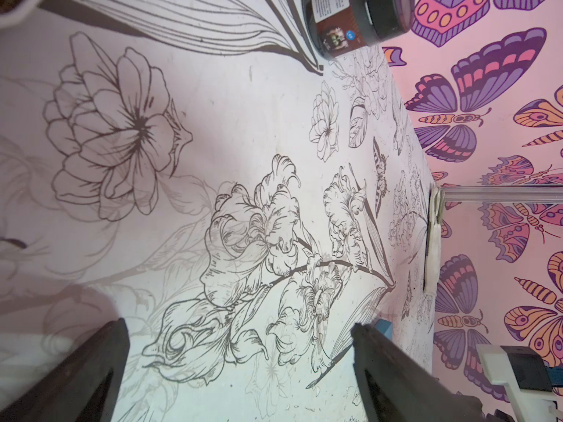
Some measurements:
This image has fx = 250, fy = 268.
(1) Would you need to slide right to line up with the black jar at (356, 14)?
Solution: Yes.
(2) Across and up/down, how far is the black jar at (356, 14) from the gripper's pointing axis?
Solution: Right: 7.6 cm, up: 11.7 cm.
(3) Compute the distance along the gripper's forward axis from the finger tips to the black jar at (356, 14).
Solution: 14.0 cm.
